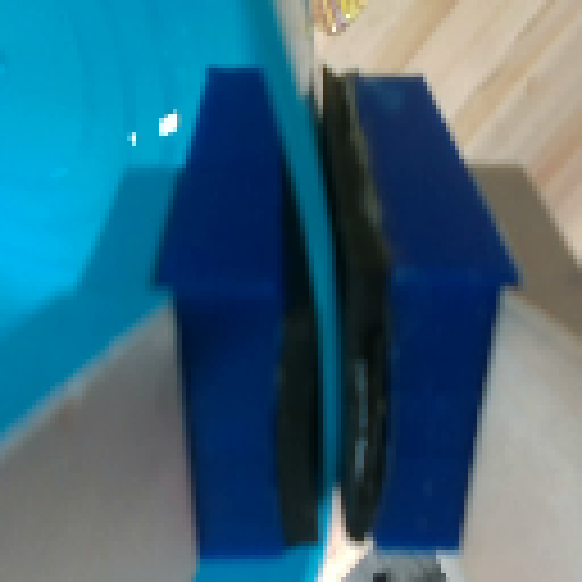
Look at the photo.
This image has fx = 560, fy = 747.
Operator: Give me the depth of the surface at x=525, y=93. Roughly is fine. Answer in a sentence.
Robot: The range from the camera to the surface at x=525, y=93 is 653 millimetres.
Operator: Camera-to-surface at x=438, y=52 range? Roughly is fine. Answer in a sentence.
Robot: Along the camera's viewing axis, the surface at x=438, y=52 is 621 millimetres out.
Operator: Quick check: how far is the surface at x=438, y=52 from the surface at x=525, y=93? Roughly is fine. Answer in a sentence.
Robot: The 3D distance between the surface at x=438, y=52 and the surface at x=525, y=93 comes to 115 millimetres.
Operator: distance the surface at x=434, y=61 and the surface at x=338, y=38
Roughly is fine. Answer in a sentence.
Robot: Measured point to point, the surface at x=434, y=61 and the surface at x=338, y=38 are 111 millimetres apart.
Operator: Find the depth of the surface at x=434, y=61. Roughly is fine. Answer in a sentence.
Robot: The surface at x=434, y=61 has a depth from the camera of 623 millimetres.
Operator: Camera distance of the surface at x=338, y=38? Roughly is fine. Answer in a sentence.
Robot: The camera is separated from the surface at x=338, y=38 by 598 millimetres.
